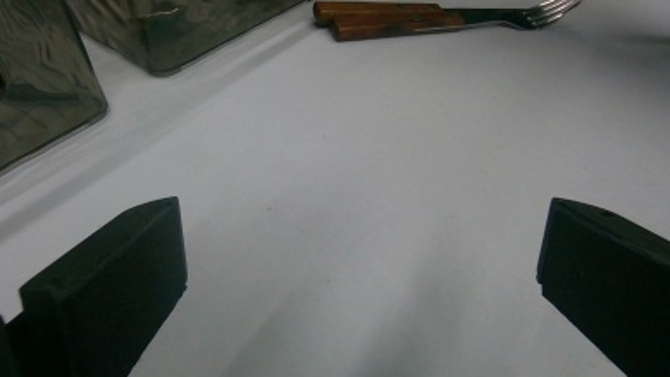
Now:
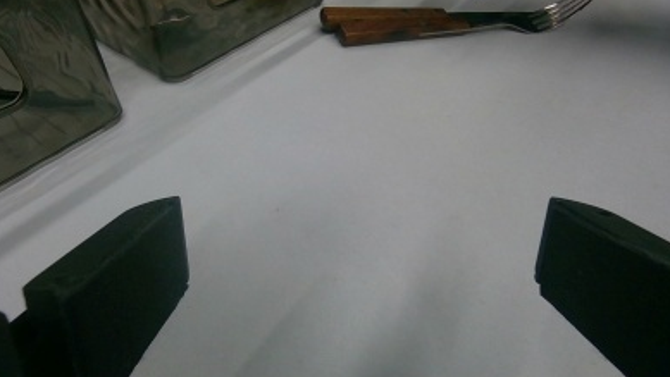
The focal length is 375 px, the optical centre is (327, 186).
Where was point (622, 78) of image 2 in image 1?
[617, 76]
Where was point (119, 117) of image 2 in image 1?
[105, 112]
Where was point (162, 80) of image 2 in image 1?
[150, 73]
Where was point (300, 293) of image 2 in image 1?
[293, 295]
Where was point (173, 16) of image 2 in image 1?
[161, 9]
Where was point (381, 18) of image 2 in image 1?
[375, 12]
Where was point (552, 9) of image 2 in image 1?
[547, 6]
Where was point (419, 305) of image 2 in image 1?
[416, 306]
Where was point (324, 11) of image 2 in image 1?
[317, 5]
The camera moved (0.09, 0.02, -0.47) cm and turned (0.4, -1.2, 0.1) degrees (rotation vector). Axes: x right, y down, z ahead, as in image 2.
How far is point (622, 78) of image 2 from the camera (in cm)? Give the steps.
Same point in image 1: (617, 76)
Lens distortion: small
Without the rotation = (617, 76) rotated by (-0.4, 1.2, -0.1) degrees = (629, 77)
Parallax in x = 629 − 622 = 7 px, too small to triangulate
Depth ≈ 25.8 cm
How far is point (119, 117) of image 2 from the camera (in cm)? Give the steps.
Same point in image 1: (105, 112)
Lens distortion: small
Without the rotation = (105, 112) rotated by (-0.4, 1.2, -0.1) degrees = (116, 116)
Parallax in x = 116 − 119 = -3 px, too small to triangulate
Depth ≈ 19.2 cm
